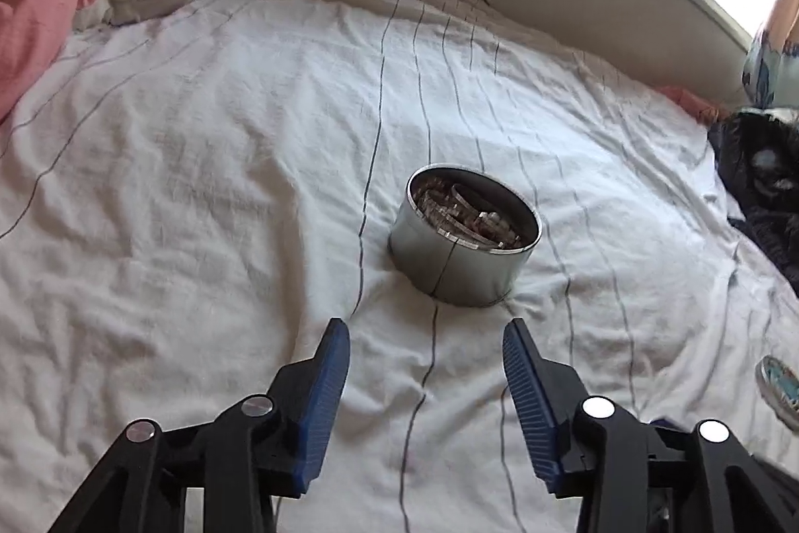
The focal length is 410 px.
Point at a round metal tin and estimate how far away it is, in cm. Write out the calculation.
Location: (466, 246)
Edges: (399, 208), (523, 266)
Size in pixels = √((523 - 399)² + (266 - 208)²) = 137 px
True size ≈ 8.6 cm
Depth = focal length · true size / size in pixels = 410 · 8.6 / 137 = 25.7 cm
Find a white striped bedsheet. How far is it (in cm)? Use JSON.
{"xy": [162, 226], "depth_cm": 19.7}
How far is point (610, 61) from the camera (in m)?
1.064
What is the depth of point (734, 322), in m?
0.344
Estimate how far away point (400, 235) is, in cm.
26.5
